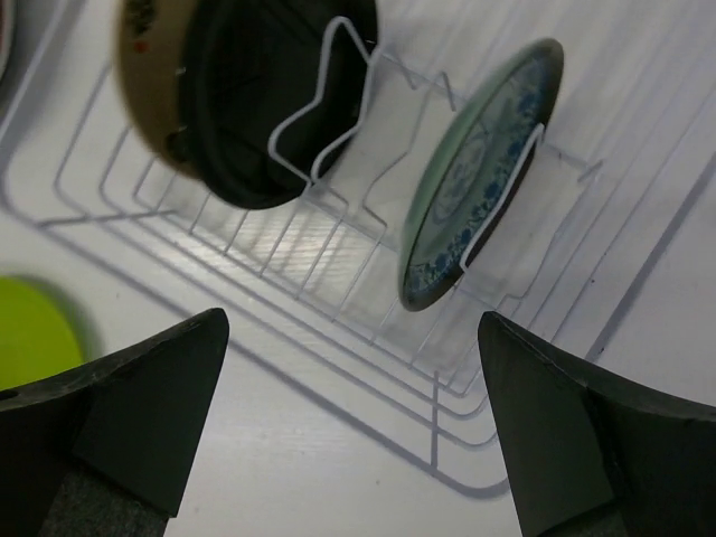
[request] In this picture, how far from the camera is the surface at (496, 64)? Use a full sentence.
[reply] Judging by eye, the surface at (496, 64) is 12.1 in from the camera.
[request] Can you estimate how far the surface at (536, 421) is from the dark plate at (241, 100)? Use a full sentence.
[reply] The 3D distance between the dark plate at (241, 100) and the surface at (536, 421) comes to 8.1 in.
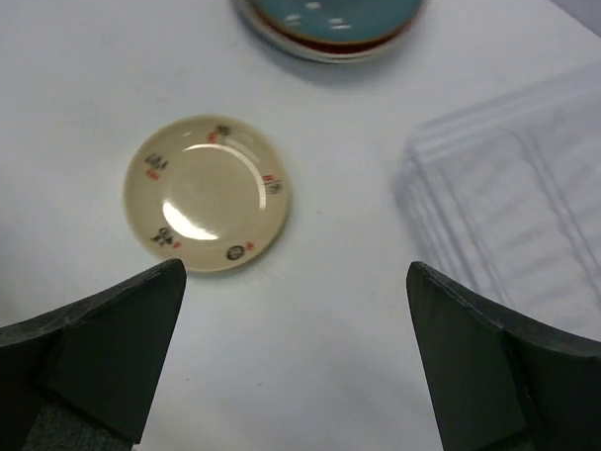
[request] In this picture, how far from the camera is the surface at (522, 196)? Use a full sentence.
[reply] Judging by eye, the surface at (522, 196) is 16.9 in from the camera.
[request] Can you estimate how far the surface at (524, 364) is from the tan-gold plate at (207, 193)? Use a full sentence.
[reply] The 3D distance between the tan-gold plate at (207, 193) and the surface at (524, 364) comes to 13.7 in.
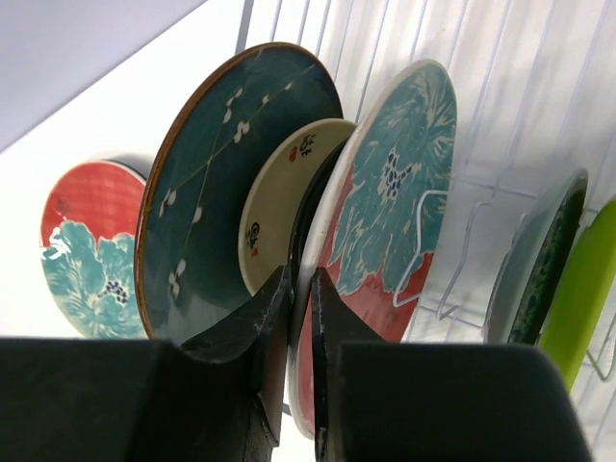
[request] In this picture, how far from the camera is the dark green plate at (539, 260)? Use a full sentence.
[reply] Judging by eye, the dark green plate at (539, 260) is 6.9 in from the camera.
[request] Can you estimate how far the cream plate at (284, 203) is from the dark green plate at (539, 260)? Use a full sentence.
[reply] The 3D distance between the dark green plate at (539, 260) and the cream plate at (284, 203) comes to 5.9 in.
